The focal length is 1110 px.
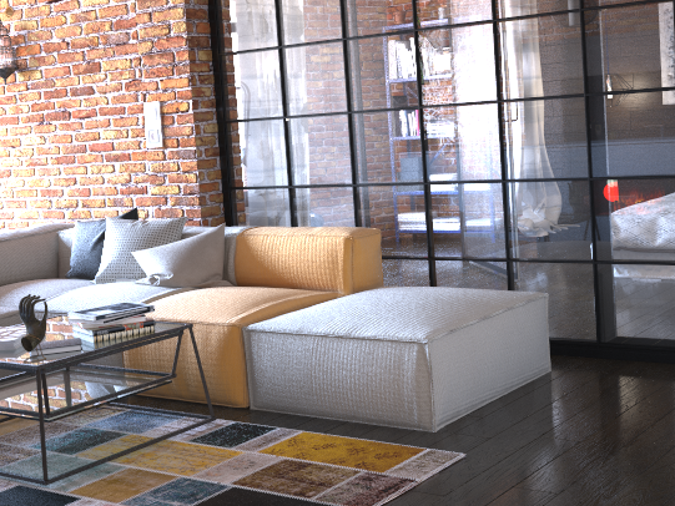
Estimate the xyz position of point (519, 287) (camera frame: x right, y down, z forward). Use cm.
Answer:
(86, 16, 524)

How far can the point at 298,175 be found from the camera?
19.4 ft

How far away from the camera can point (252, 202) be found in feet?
20.1

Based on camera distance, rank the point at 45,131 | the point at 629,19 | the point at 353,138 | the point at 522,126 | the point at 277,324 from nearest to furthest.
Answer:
the point at 277,324 → the point at 629,19 → the point at 522,126 → the point at 353,138 → the point at 45,131

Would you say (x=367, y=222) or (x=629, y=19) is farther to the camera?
(x=367, y=222)

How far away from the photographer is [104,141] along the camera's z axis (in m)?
6.46

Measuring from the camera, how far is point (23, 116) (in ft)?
22.5

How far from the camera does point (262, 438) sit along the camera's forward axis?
4099 mm

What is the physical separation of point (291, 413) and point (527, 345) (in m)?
1.02

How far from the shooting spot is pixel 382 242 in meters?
5.66

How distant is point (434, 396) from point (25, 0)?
13.3ft

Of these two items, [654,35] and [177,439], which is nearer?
[177,439]

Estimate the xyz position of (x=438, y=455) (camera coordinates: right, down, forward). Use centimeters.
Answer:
(34, 68, 375)

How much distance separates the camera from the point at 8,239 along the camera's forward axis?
6.08 m

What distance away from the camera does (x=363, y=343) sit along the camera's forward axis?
164 inches

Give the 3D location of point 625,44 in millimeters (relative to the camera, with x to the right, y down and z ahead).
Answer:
(1248, -905, 4773)

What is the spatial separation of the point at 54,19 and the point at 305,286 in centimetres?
256

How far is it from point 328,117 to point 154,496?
8.92 feet

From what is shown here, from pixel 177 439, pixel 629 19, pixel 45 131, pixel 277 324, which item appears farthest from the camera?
pixel 45 131

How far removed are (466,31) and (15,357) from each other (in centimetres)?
261

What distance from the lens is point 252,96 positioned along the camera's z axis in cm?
602

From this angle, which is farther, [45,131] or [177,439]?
[45,131]

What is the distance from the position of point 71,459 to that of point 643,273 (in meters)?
2.54
